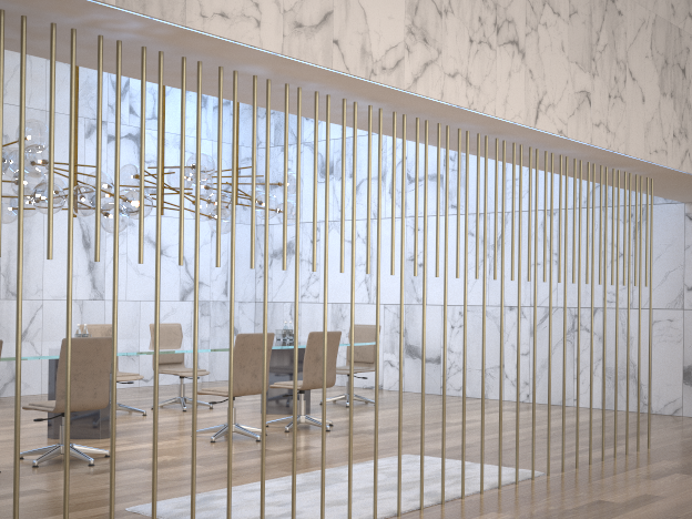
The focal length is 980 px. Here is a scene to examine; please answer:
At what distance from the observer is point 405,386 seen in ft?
46.1

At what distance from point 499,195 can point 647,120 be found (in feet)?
16.4

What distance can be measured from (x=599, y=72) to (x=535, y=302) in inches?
71.8

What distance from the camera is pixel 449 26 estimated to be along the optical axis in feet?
19.5

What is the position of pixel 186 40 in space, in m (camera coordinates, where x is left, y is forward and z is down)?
(0.73, 4.55, -1.01)

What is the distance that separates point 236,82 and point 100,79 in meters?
0.83

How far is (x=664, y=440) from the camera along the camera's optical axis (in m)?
9.46

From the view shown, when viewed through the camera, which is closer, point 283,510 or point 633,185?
point 283,510

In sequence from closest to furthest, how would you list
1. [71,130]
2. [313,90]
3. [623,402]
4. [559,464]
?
1. [71,130]
2. [313,90]
3. [559,464]
4. [623,402]

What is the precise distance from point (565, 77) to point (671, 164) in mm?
2053

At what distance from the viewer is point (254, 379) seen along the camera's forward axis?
357 inches

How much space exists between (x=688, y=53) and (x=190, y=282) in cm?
835

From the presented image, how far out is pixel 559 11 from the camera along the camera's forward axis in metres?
7.05

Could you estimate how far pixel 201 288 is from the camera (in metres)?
15.1

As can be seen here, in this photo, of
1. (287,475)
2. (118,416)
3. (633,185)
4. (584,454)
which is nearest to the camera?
(287,475)

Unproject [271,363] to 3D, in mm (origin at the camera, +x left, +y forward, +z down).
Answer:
(849, 11094, 1176)

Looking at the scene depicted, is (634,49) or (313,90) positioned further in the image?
(634,49)

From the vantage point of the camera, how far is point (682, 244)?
38.1 feet

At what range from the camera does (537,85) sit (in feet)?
22.3

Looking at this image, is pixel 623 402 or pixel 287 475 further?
pixel 623 402

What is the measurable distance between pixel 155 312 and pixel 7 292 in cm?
871

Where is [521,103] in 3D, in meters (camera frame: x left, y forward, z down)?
(-1.17, 6.62, -1.04)

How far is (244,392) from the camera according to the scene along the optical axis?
8.97m
